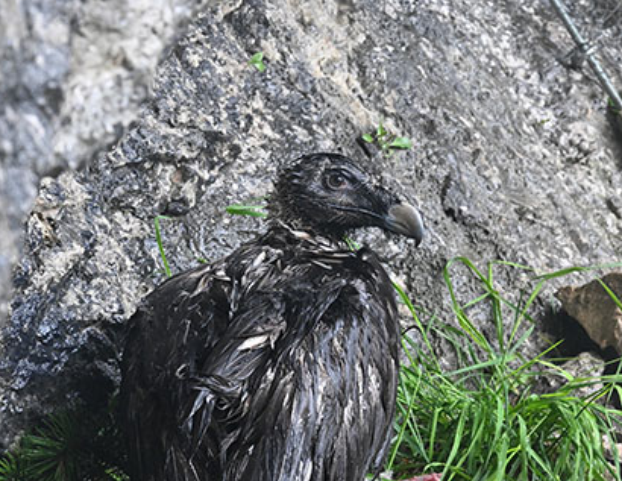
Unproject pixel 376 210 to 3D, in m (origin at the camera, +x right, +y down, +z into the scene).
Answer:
(0.18, -0.08, 3.11)

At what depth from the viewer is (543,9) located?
5041mm

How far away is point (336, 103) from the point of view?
4.05m

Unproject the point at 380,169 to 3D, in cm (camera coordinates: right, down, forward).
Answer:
(25, -25, 409)

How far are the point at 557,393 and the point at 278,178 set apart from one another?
41.5 inches

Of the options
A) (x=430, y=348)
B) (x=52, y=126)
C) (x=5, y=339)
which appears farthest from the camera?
(x=430, y=348)

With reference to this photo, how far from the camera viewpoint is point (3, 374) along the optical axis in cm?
289

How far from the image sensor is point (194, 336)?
2620 mm

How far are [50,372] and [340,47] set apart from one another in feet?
6.00

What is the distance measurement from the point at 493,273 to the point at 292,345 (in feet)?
5.94

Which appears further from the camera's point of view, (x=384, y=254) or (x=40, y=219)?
(x=384, y=254)

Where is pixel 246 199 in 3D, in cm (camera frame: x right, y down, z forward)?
(-20, -13, 365)

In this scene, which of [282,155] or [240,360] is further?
[282,155]

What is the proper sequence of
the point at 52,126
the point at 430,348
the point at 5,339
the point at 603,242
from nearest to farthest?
1. the point at 52,126
2. the point at 5,339
3. the point at 430,348
4. the point at 603,242

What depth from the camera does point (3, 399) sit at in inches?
113

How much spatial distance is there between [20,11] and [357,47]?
3063mm

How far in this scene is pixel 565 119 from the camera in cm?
481

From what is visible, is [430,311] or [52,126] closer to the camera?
[52,126]

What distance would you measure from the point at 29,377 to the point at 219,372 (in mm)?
706

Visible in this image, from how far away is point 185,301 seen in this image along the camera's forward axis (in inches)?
107

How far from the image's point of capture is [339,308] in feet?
8.60

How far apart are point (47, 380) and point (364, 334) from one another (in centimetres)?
87

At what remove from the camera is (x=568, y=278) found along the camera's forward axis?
4.31 m
